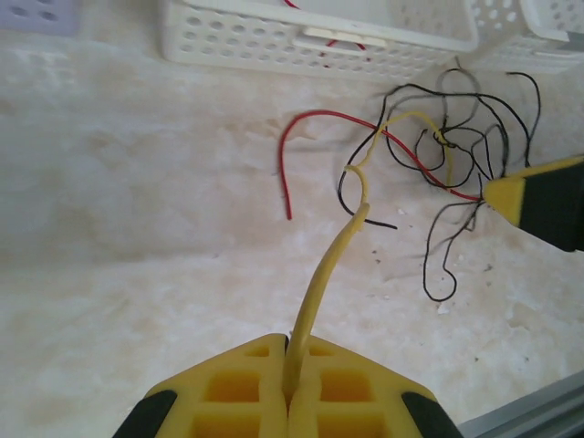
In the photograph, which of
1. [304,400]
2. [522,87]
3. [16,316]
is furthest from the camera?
[522,87]

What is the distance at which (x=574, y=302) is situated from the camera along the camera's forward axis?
411mm

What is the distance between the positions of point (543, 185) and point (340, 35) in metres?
0.169

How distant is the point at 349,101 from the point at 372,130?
3.5cm

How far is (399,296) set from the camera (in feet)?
1.033

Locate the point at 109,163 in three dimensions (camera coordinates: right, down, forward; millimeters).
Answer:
(-120, -39, 241)

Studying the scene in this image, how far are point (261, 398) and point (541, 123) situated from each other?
0.538 meters

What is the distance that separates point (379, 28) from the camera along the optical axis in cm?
25.2

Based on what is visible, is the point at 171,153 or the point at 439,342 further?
the point at 439,342

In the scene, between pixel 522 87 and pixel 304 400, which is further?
pixel 522 87

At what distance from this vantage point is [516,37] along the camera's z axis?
0.347m

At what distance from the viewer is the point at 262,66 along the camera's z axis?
0.289 metres

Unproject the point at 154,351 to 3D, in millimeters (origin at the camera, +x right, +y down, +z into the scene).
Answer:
(-85, 84, 230)

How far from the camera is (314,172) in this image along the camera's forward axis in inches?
12.00

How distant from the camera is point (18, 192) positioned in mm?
217

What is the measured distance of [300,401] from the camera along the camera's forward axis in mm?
61

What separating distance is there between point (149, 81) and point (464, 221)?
1.047ft
